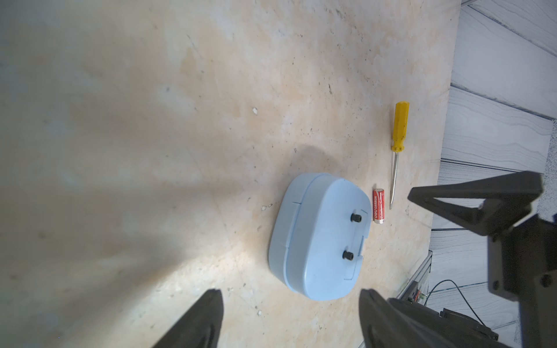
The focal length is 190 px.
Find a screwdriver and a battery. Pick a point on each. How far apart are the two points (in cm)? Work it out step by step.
Screwdriver: pixel (400, 129), depth ≈ 28.7 cm
Battery: pixel (379, 206), depth ≈ 27.1 cm
Difference in the image plane ≈ 11.1 cm
Depth difference = 28.7 - 27.1 = 1.6 cm
Straight-line distance = √(difference in the image plane² + depth difference²) = √(11.1² + 1.6²) = 11.2 cm
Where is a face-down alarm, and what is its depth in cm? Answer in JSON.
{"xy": [319, 237], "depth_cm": 13.5}
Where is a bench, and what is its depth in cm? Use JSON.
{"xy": [150, 150], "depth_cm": 9.2}
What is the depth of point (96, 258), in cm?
8.3
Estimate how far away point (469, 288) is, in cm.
62.5
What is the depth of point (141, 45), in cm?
8.5
